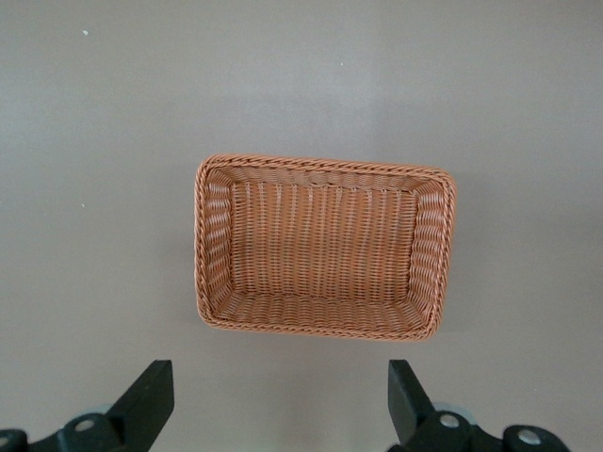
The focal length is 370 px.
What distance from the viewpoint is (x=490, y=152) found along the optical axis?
1.719ft

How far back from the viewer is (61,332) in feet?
1.93

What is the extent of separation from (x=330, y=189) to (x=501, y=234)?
267mm

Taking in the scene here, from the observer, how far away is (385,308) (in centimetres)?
55.3

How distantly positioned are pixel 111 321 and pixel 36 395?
0.639 feet

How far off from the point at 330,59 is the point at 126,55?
0.944 ft

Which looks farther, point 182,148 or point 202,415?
point 202,415

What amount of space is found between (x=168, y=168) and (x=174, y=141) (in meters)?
0.04

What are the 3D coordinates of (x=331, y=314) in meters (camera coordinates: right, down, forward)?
(0.039, 0.123, 0.535)

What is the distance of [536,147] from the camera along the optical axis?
521 millimetres

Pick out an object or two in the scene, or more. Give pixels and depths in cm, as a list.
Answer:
- brown basket [325, 325]: 51.3 cm

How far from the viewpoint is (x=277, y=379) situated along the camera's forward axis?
0.59 meters

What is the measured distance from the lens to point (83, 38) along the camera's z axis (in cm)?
51.0

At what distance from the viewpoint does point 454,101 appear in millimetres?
513

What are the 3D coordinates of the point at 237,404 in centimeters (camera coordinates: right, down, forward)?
(-11.1, 29.0, 60.3)

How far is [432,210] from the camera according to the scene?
503 millimetres

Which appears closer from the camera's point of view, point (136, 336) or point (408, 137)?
point (408, 137)

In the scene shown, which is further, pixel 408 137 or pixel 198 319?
pixel 198 319
